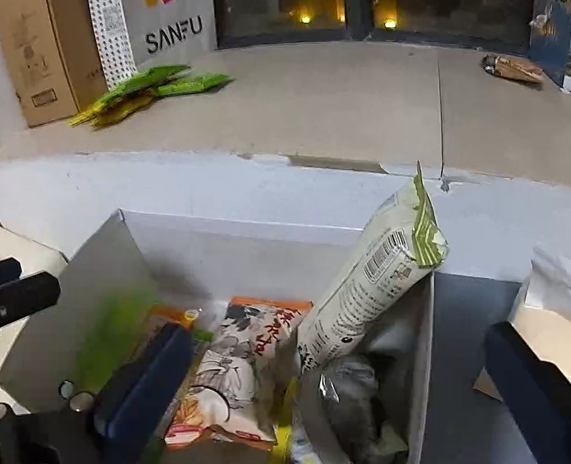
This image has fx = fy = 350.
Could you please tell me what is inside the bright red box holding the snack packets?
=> The box is actually grey rather than red, and it holds several packets, some of them in printed wrappers.
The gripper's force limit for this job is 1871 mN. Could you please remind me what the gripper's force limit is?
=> The gripper's force limit is 1871 mN.
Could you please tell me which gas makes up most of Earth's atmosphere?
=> Nitrogen
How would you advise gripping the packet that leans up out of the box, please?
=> Gently, near its upper end
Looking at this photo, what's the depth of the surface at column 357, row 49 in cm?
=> 62.3
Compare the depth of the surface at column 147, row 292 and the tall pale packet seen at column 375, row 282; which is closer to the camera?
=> tall pale packet seen at column 375, row 282
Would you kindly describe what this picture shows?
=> An open box of assorted packets sits below a ledge with more packets, a cardboard box and a printed bag on it, while dark gripper fingers reach in from the edges.
